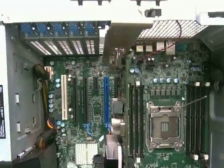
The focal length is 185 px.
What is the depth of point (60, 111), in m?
0.36
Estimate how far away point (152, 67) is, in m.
0.35
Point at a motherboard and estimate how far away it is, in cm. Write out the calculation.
Pixel: (89, 149)
Edge pixels: (49, 116), (207, 113)
Apparent size = sqrt((207 - 49)**2 + (116 - 113)**2) = 158 px
Physical size ~ 31.5 cm
Depth = focal length * physical size / apparent size = 185 * 31.5 / 158 = 36.9 cm
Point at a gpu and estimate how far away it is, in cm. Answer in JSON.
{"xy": [112, 157], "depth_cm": 12.2}
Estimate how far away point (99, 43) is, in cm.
28.4
